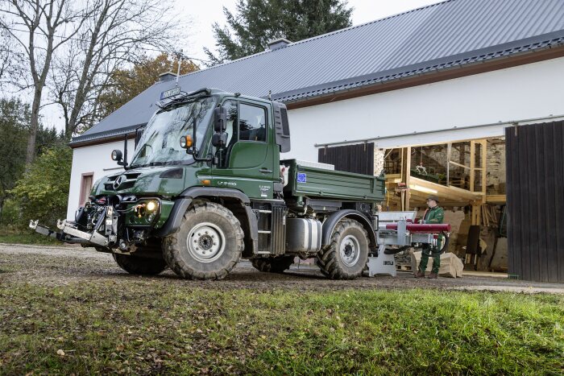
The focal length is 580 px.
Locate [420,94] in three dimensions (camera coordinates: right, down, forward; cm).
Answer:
(329, -223, 1387)

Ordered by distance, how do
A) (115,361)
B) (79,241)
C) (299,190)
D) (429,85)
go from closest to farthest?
(115,361) → (79,241) → (299,190) → (429,85)

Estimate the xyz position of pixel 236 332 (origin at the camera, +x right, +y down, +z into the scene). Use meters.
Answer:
(-0.39, 1.24, 4.98)

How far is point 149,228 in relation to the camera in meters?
8.12

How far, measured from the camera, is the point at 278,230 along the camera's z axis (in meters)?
9.52

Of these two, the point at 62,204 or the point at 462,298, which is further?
the point at 62,204

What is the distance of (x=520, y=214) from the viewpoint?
11742mm

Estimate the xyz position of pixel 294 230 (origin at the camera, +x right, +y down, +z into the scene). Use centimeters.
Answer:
(21, 72, 986)

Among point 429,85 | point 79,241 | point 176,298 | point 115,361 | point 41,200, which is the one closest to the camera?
point 115,361

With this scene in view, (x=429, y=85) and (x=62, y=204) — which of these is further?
(x=62, y=204)

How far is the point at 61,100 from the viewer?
110 ft

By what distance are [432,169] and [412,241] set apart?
7.25m

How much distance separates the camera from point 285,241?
32.0 feet

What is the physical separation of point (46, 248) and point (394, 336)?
16047mm

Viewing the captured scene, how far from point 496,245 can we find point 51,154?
2052 cm

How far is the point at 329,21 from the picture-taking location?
35375 millimetres

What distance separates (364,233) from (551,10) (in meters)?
7.38

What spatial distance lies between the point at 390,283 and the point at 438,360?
5.21 metres

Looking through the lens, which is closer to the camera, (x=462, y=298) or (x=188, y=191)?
(x=462, y=298)

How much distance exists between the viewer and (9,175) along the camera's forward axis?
38.1 m

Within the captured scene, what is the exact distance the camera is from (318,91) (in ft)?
52.4

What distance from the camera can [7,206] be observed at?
3081 centimetres

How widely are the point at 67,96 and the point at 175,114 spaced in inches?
1054
